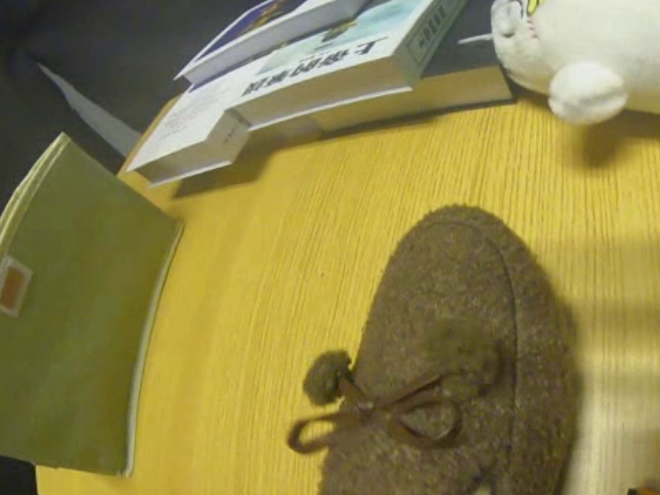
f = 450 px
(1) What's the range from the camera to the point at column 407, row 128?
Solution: It's roughly 32.0 cm from the lens.
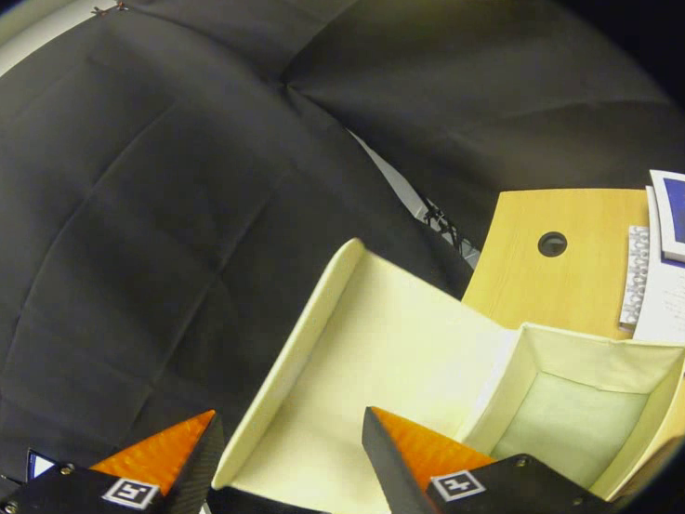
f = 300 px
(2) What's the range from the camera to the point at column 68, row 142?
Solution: It's roughly 41.6 cm from the lens.
